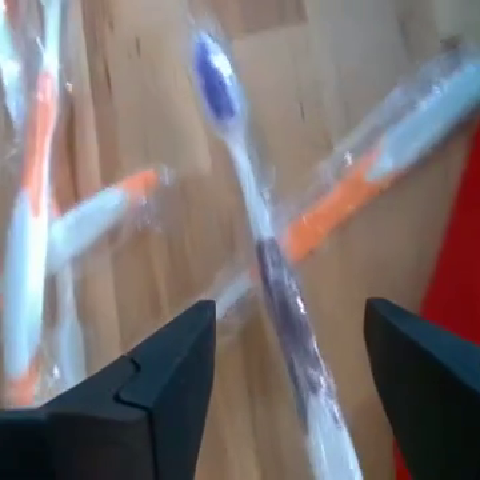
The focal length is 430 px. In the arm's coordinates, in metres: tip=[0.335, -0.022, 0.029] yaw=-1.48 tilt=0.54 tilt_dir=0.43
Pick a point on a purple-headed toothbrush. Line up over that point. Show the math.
Purple-headed toothbrush: pixel (279, 283)
Going straight down, the gripper lands at: (309, 311)
Offset right in the picture ≈ -0.009 m
Offset up in the picture ≈ 0.010 m
Picture right, in the arm's axes = (cos(yaw), sin(yaw)) = (cos(-1.48), sin(-1.48)) = (0.091, -0.996)
Picture up, in the arm's axes = (-sin(yaw), cos(yaw)) = (0.996, 0.091)
Move = offset right * picture right + offset up * picture up = -0.009 * (0.091, -0.996) + 0.010 * (0.996, 0.091) = (0.009, 0.010) m
Goal = tip + move = (0.335, -0.022) + (0.009, 0.010) = (0.344, -0.012) m
Length of the move = sqrt(0.009^2 + 0.010^2) = 0.013 m
Already lined up (within 0.02 m)? 0.013 < 0.02, so yes
